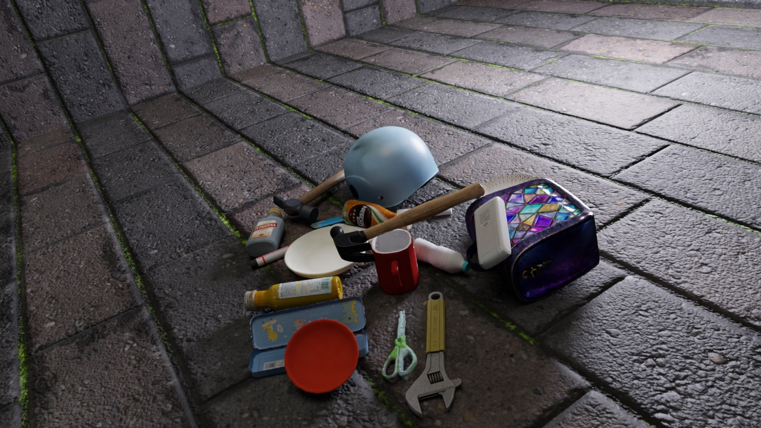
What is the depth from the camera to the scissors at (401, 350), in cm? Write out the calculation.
Edge pixels: (404, 312), (384, 379)
Physical size across the line of sight ~ 11.7 cm
Size in the image = sqrt((404 - 384)**2 + (379 - 312)**2) = 70 px
Focal length ~ 550 px
Distance from the camera = focal length * physical size / size in the image = 550 * 11.7 / 70 = 91.9 cm
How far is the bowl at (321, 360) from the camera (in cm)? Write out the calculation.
Edge pixels: (284, 356), (358, 356)
Physical size across the line of sight ~ 12.2 cm
Size in the image = 358 - 284 = 74 px
Distance from the camera = focal length * physical size / size in the image = 550 * 12.2 / 74 = 90.7 cm
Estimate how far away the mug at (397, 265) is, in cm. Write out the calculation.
Edge pixels: (389, 231), (403, 294)
Physical size across the line of sight ~ 12.3 cm
Size in the image = sqrt((403 - 389)**2 + (294 - 231)**2) = 65 px
Distance from the camera = focal length * physical size / size in the image = 550 * 12.3 / 65 = 104.1 cm
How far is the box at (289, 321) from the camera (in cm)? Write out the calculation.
Edge pixels: (249, 359), (367, 337)
Physical size across the line of sight ~ 21.1 cm
Size in the image = sqrt((367 - 249)**2 + (359 - 337)**2) = 120 px
Distance from the camera = focal length * physical size / size in the image = 550 * 21.1 / 120 = 96.7 cm
